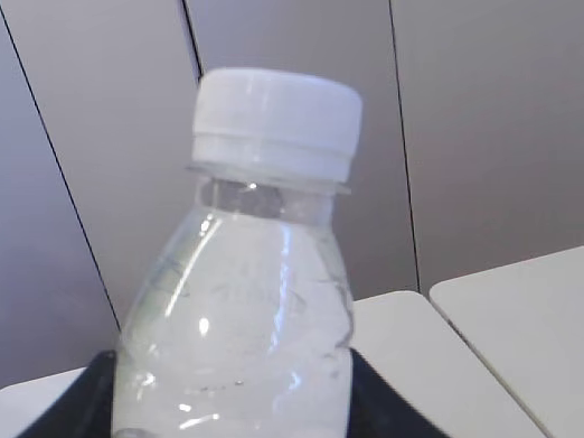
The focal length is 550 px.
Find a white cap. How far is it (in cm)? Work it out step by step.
Location: (276, 123)
Opposite edges: (269, 175), (284, 73)
Span in pixels = sqrt((284 - 269)^2 + (175 - 73)^2) = 103 px
Actual span: about 1.8 cm
Depth = focal length * actual span / span in pixels = 550 * 1.8 / 103 = 9.6 cm
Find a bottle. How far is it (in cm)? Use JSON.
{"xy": [234, 366], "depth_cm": 9.4}
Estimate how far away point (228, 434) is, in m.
0.092
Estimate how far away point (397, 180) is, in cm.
133.4
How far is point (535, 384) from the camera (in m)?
0.573
